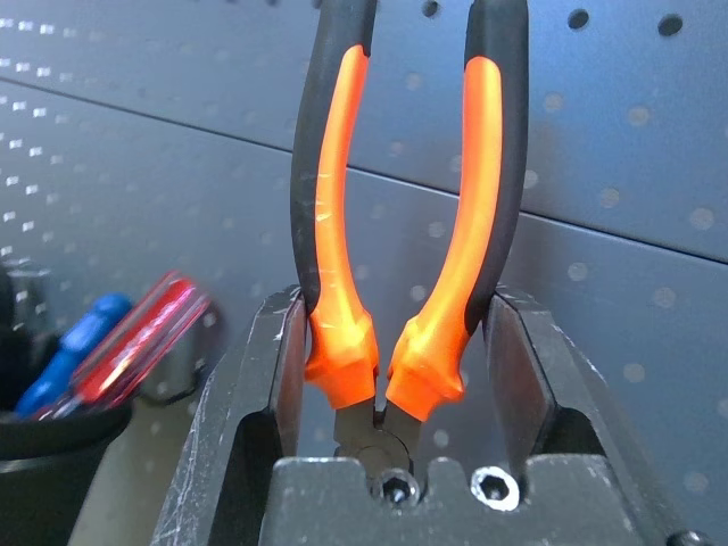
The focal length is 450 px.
Please report the distance between the lens and the orange-and-black-handled pliers at (479,203).
Answer:
116 mm
Which is closest to the camera between the spot at pixel (400,172) and the spot at pixel (522,112)?
Answer:
The spot at pixel (522,112)
Let me know whether the spot at pixel (643,423) is farther from the camera than 74 mm.
Answer:
Yes
The spot at pixel (295,484) and the spot at pixel (448,165): how much farther off is the second one?
Answer:
94 mm
camera to the spot at pixel (668,466) distance pls
Answer:
135 mm
How far away does the spot at pixel (397,369) sit from the point where this was shot?
Answer:
124 mm
How far is the spot at pixel (397,369) away from the orange-and-black-handled pliers at (479,203)?
Answer:
50 mm
